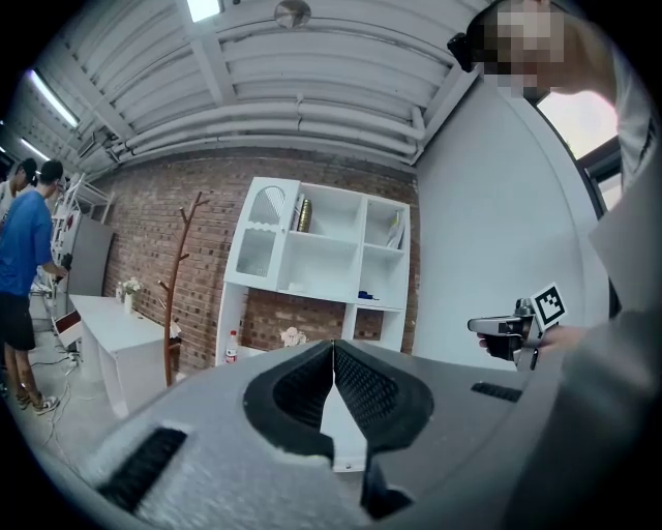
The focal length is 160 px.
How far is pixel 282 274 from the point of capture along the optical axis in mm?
850

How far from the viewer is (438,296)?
0.964 metres

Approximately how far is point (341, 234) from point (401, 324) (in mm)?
700

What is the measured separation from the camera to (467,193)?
0.788 m

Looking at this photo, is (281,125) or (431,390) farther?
(281,125)

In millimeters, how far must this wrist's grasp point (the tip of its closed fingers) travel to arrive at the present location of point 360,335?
1078

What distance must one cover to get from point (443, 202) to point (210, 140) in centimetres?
221.3

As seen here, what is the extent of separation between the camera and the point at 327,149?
132.3 centimetres

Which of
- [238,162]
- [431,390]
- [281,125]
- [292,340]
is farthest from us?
[238,162]

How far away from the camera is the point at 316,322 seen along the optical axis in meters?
1.051

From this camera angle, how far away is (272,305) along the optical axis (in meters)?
1.043

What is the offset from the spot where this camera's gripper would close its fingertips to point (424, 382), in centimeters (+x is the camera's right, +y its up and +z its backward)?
(3.0, 0.6, 6.1)

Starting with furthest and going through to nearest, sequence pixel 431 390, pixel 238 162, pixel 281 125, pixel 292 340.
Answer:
pixel 238 162
pixel 281 125
pixel 292 340
pixel 431 390

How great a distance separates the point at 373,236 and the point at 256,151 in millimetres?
1402

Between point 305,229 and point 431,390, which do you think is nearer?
point 431,390

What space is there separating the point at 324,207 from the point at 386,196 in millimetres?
614

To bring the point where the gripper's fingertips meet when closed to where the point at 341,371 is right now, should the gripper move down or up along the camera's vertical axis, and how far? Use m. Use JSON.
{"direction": "down", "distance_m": 0.019}

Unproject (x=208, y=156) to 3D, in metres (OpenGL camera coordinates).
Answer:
(-1.304, 1.149, -1.213)

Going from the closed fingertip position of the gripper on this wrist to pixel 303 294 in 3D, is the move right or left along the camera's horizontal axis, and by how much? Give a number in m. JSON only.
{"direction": "left", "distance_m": 0.146}

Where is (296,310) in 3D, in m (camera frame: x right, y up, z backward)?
(-0.240, -0.319, -1.053)

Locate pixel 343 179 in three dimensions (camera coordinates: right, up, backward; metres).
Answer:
(0.116, 0.749, -1.278)

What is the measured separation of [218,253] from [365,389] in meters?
1.348

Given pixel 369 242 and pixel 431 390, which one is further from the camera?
pixel 369 242

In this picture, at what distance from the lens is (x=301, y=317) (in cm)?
104.8

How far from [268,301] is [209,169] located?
1450 mm

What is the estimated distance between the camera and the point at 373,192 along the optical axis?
128.5cm

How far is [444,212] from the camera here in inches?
39.29
